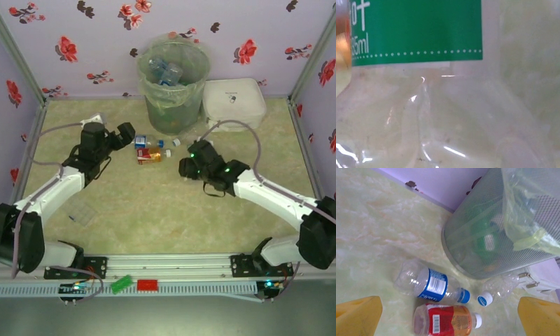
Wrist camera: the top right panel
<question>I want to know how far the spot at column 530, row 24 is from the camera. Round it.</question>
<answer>Approximately 24 centimeters.</answer>
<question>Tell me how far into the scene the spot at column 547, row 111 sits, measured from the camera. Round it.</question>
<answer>Approximately 22 centimeters.</answer>
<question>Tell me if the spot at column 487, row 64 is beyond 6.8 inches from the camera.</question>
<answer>Yes.</answer>
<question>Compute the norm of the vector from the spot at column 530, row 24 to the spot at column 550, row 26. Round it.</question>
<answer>Approximately 2 centimeters.</answer>
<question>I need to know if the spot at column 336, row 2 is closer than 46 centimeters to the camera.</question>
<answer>Yes.</answer>
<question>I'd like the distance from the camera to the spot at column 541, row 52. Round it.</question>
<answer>Approximately 23 centimeters.</answer>
